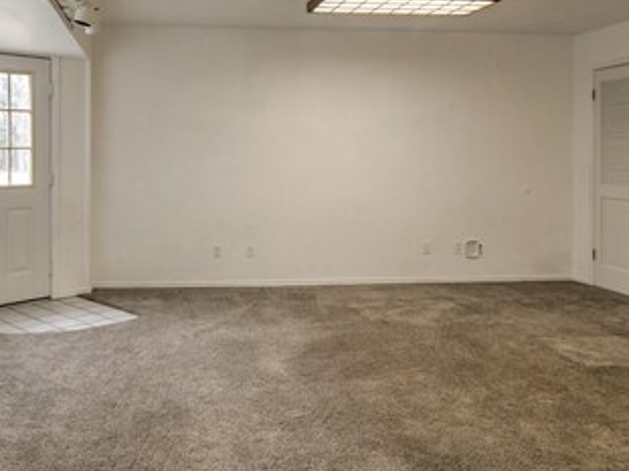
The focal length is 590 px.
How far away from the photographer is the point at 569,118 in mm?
6344

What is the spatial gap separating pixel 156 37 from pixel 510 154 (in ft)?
12.2

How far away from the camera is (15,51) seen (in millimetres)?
4372

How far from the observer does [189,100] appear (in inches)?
212

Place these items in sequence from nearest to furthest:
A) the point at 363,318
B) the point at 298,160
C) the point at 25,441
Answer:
the point at 25,441 < the point at 363,318 < the point at 298,160

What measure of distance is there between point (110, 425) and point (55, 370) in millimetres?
842

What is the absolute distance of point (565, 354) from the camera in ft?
13.5

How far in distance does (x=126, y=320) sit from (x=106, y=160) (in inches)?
65.5

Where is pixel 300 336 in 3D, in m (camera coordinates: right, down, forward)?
(-0.13, 0.69, 4.23)

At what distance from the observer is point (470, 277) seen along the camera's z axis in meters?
6.27

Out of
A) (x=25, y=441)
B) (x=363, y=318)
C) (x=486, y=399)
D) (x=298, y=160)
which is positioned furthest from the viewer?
(x=298, y=160)

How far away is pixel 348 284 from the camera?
5.92m

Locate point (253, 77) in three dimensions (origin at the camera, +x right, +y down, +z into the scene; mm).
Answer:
(-600, -1529, 5515)

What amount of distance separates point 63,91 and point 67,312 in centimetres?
190

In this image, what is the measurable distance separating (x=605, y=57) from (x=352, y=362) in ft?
13.4

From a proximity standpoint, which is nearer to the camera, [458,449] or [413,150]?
[458,449]

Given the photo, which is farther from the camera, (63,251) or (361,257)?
(361,257)

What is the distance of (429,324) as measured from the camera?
4.68 m

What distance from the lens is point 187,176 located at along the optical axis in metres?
5.45

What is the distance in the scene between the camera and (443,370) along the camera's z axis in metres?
3.70

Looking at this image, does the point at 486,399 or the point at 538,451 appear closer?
the point at 538,451

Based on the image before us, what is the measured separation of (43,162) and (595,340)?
4.46 metres

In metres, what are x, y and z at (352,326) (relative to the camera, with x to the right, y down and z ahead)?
(0.25, 0.65, 4.53)
